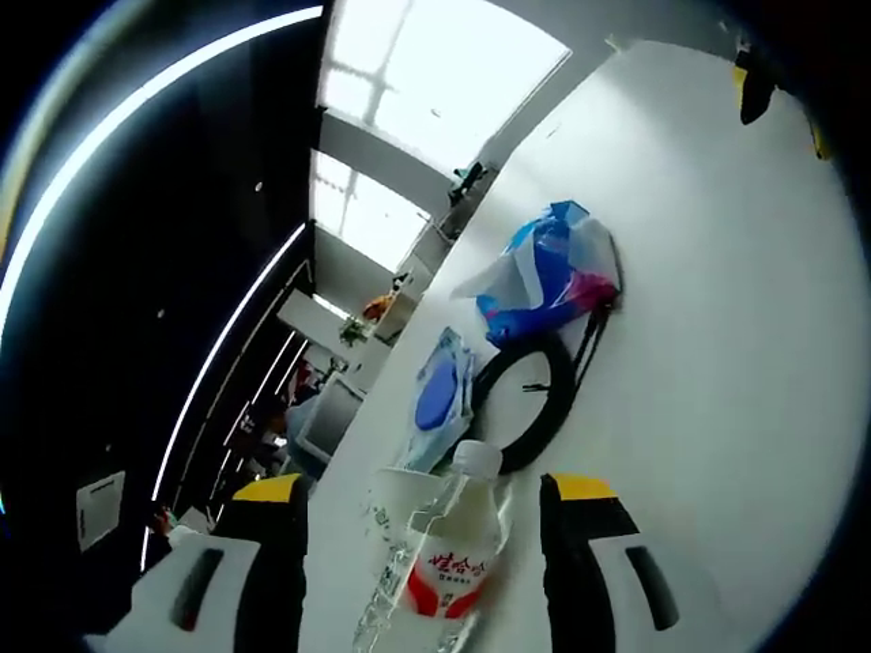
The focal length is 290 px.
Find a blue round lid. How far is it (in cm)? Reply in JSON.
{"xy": [437, 397], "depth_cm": 34.9}
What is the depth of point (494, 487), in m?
0.201
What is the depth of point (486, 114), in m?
2.038
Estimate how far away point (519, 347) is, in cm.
27.2
